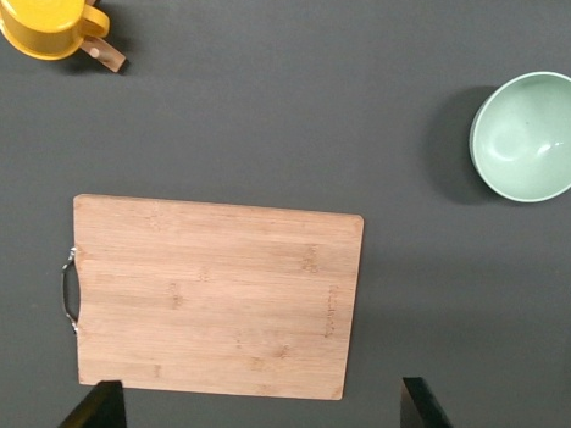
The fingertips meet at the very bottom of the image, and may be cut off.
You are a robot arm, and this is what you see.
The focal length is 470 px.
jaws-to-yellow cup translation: left by 20.6 centimetres, up by 22.4 centimetres, forward by 26.1 centimetres
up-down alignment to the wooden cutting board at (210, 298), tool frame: down by 5.4 centimetres
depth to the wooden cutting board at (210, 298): 56.7 centimetres
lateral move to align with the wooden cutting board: left by 9.1 centimetres
